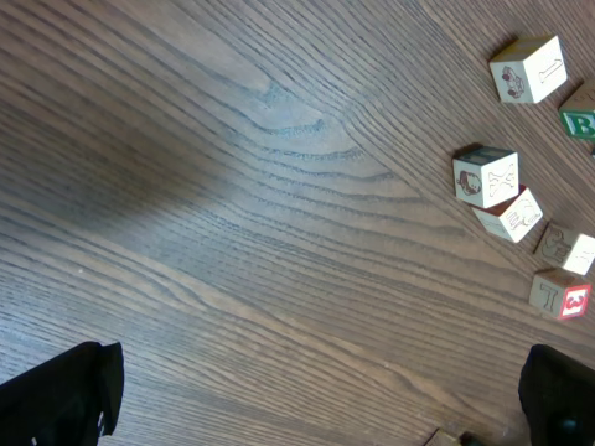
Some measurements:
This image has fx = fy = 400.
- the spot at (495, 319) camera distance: 346mm
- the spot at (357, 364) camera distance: 310mm
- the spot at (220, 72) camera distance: 214mm
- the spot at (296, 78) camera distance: 227mm
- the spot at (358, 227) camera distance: 272mm
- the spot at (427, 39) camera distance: 245mm
